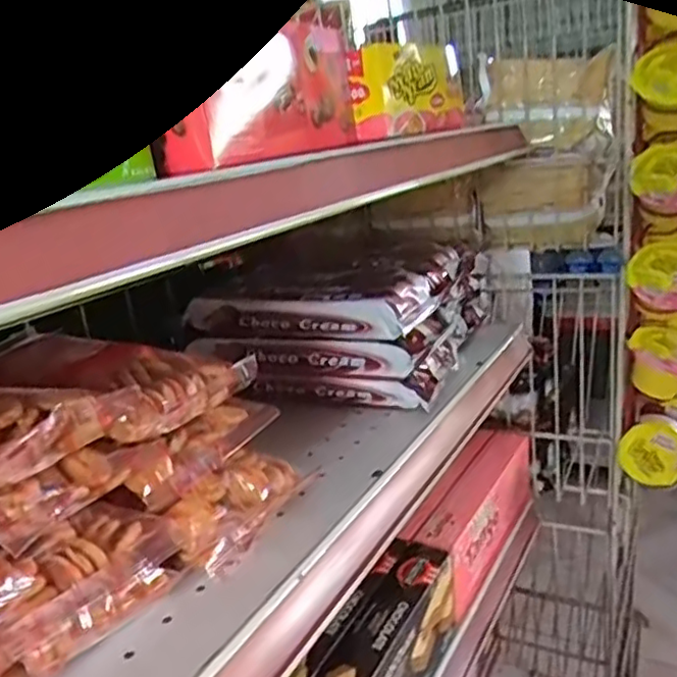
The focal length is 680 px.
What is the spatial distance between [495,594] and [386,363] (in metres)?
0.292

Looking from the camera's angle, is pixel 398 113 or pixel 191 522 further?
pixel 398 113

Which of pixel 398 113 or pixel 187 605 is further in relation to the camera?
pixel 398 113

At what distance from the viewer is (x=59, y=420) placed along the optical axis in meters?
0.281

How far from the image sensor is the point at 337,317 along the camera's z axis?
51.0 cm

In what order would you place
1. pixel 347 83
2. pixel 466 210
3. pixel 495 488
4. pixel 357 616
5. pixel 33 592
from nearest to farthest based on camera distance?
pixel 33 592
pixel 357 616
pixel 347 83
pixel 495 488
pixel 466 210

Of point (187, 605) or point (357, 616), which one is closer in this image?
point (187, 605)

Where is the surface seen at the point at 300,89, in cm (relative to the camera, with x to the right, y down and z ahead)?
(-2.7, -17.6, 48.0)

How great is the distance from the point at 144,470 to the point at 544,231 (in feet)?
1.756

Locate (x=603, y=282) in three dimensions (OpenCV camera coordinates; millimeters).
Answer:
(274, -57, 704)

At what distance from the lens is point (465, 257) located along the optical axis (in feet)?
2.149

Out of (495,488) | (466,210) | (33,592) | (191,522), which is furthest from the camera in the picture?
(466,210)

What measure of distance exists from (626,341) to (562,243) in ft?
0.403

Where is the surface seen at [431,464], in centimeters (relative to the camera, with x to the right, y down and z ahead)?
(7.0, 9.4, 50.8)

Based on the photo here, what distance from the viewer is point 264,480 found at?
362 mm

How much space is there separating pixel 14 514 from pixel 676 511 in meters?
1.818

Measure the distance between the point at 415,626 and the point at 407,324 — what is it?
221 millimetres

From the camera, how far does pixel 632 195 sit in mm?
654

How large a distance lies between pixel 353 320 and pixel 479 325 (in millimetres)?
223

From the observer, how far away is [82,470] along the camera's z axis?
12.07 inches

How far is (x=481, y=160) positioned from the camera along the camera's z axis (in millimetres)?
687

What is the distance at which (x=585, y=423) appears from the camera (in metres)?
0.800

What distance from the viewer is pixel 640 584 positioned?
151.5cm
